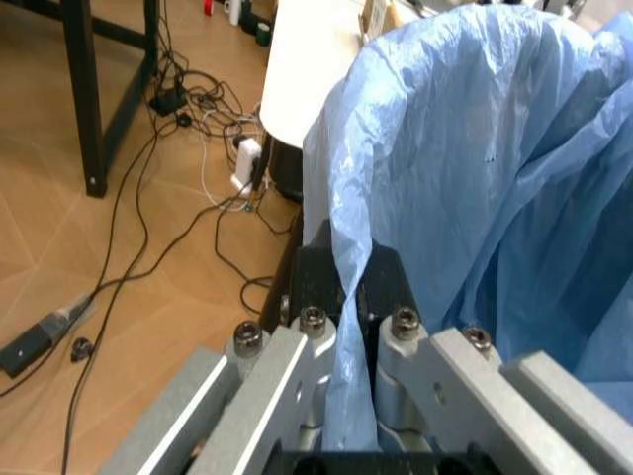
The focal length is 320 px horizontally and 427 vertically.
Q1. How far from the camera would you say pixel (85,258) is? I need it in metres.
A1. Approximately 0.97 m

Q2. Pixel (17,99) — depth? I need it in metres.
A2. Approximately 1.22 m

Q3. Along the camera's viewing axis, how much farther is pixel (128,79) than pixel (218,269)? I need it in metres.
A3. Approximately 0.39 m

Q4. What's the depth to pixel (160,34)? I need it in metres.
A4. Approximately 1.82 m

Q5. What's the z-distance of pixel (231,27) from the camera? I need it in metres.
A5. Approximately 2.19 m

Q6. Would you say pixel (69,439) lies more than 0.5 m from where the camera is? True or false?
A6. True

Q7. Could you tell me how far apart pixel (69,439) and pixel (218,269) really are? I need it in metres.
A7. Approximately 0.52 m

